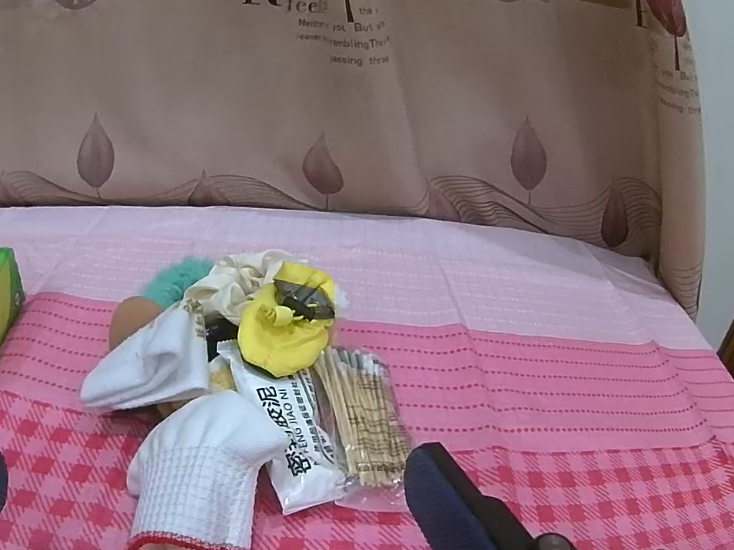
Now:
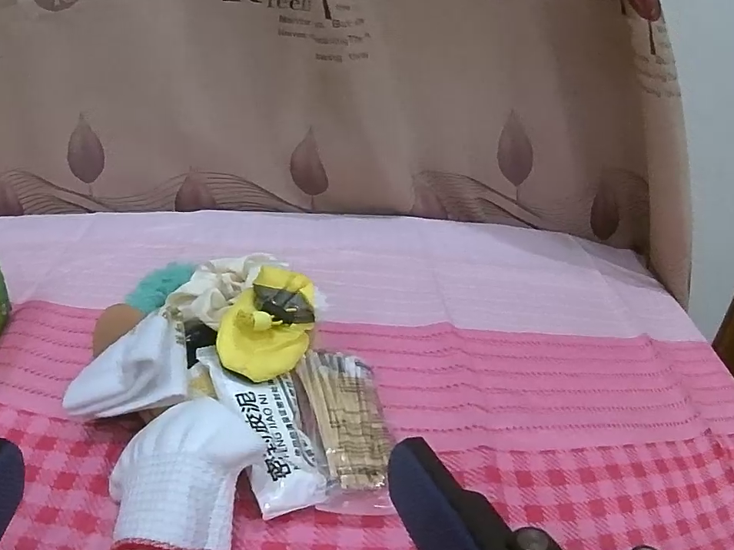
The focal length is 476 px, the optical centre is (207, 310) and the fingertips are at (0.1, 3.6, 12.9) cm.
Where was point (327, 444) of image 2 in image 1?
[345, 440]
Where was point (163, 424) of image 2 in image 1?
[183, 417]
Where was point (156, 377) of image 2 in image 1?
[177, 370]
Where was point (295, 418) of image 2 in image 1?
[314, 413]
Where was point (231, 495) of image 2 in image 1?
[252, 489]
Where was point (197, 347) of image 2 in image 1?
[217, 341]
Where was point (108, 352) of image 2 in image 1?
[126, 345]
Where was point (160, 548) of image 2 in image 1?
[181, 541]
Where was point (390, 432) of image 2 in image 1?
[406, 430]
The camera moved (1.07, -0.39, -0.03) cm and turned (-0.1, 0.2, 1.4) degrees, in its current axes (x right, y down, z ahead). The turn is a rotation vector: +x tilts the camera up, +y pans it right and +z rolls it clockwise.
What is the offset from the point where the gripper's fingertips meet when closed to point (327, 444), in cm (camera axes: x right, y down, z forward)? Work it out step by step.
Match in image 1: (345, 440)
Lens distortion: too large to triangulate
Estimated depth ≈ 24.6 cm
Right of the camera ≈ 6.5 cm
Down from the camera ≈ 7.3 cm
From the fingertips = (right, down, depth) - fingertips = (6.5, 7.3, 24.6) - (0.1, 3.6, 12.9) = (6.4, 3.7, 11.7) cm
If I closed now, would that point be between the fingertips? no
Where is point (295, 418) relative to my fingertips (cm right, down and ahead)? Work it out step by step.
Match in image 1: (314, 413)
Lens distortion: small
Without the rotation = (314, 413) rotated by (0.1, -0.2, -1.4) degrees = (315, 409)
Disparity in x = 315 - 295 = 20 px
Pixels from centre = 315 - 207 = 108 px
Depth = (focal length * move right - pixels from centre * move ahead) / disparity = (476 * 1.07 - 108 * (-0.03)) / 20 = (509.32 - (-3.24)) / 20 = 512.56 / 20 = 25.6 cm
Right of the camera ≈ 4.9 cm
Down from the camera ≈ 6.0 cm
From the fingertips = (right, down, depth) - fingertips = (4.9, 6.0, 25.6) - (0.1, 3.6, 12.9) = (4.8, 2.4, 12.7) cm
If I closed now, would that point be between the fingertips? no
